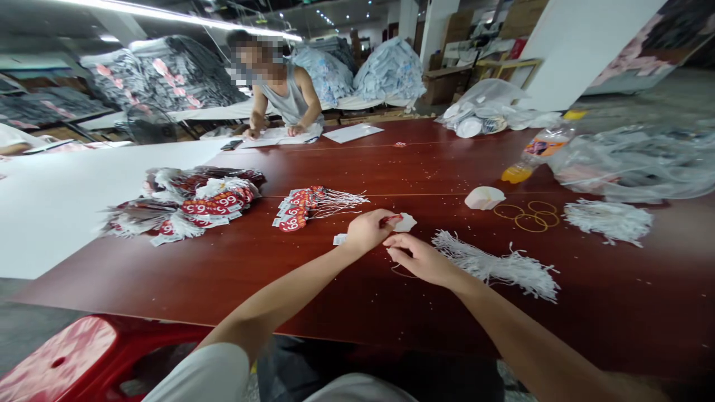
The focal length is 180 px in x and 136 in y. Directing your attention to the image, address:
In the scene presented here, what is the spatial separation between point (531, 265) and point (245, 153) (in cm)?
139.9

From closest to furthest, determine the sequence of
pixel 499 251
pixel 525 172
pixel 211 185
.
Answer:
pixel 499 251, pixel 525 172, pixel 211 185

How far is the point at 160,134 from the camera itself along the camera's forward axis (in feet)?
5.582

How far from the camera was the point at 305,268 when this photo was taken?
31.2cm

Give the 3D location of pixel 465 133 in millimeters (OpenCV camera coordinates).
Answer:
(534, -449, 825)

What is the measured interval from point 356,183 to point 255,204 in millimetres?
388

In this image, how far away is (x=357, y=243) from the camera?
34.6cm

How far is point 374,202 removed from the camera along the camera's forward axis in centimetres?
55.9

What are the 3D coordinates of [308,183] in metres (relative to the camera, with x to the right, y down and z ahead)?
(-0.180, -0.120, 0.711)

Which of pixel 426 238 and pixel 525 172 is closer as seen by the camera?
pixel 426 238

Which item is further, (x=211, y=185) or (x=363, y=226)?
(x=211, y=185)

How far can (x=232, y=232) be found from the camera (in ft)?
1.827

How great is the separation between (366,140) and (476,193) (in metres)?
0.705

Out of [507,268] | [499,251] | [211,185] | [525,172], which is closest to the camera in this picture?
[507,268]

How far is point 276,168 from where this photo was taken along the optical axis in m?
0.872

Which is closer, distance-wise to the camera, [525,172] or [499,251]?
[499,251]

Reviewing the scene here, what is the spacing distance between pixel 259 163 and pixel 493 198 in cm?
103.5

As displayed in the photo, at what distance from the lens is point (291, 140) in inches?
41.65

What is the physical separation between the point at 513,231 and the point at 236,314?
0.612m

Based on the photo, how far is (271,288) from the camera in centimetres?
27.9

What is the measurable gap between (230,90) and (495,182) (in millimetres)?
3614

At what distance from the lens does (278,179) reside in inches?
30.61

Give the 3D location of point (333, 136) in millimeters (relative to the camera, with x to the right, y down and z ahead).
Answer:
(-113, -558, 1061)
